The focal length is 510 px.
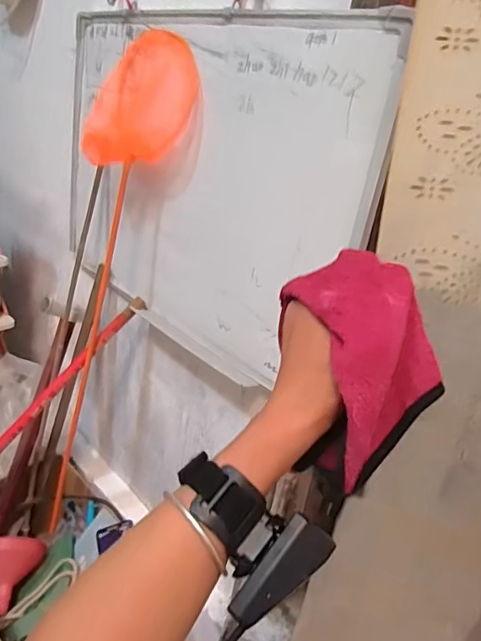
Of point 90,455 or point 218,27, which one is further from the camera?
point 90,455

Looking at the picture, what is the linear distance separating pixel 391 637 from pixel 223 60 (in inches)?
35.04

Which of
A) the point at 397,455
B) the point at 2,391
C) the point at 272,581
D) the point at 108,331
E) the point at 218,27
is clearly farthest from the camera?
the point at 2,391

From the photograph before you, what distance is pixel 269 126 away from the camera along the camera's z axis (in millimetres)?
677

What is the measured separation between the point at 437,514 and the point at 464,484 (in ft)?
0.206

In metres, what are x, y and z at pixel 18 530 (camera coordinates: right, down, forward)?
(-0.484, 0.455, 1.055)

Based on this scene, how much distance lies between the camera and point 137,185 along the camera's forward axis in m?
0.903

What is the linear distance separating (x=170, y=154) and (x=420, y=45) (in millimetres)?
534

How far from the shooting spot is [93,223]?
38.82 inches

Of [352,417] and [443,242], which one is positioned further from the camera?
[443,242]

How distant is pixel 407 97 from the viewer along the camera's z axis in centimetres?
34.3

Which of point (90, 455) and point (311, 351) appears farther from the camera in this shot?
point (90, 455)

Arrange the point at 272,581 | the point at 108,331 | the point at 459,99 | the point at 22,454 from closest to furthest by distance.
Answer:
the point at 272,581 → the point at 459,99 → the point at 108,331 → the point at 22,454

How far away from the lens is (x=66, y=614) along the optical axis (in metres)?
0.246

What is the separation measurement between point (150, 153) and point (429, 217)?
0.577 m

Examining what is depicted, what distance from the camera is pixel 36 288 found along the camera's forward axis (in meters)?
1.325

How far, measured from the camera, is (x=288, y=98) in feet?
2.115

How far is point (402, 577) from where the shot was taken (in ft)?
2.657

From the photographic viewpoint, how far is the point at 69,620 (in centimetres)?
24.3

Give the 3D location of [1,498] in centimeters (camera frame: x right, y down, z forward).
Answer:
(-50.6, 37.6, 102.4)

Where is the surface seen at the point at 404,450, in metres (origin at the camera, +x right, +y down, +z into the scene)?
(0.258, 0.208, 0.825)

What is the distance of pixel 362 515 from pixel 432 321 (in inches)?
23.14

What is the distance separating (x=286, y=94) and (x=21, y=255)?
3.216ft
